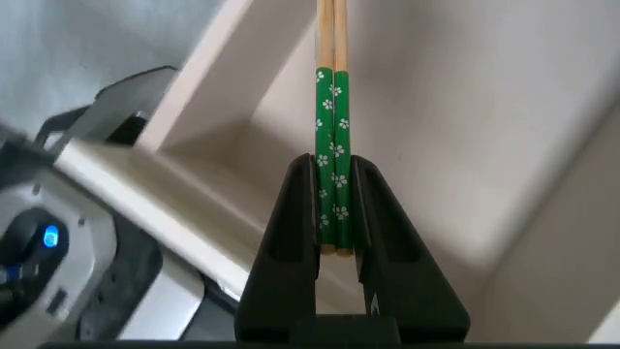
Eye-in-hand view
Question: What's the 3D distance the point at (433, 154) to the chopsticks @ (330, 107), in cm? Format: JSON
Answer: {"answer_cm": 24.3}

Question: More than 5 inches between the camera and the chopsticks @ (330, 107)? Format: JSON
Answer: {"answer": true}

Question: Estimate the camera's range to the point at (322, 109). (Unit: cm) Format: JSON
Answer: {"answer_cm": 16.4}

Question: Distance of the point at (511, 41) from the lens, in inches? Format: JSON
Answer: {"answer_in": 13.4}

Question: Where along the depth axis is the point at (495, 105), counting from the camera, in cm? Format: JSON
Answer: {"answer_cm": 35.4}

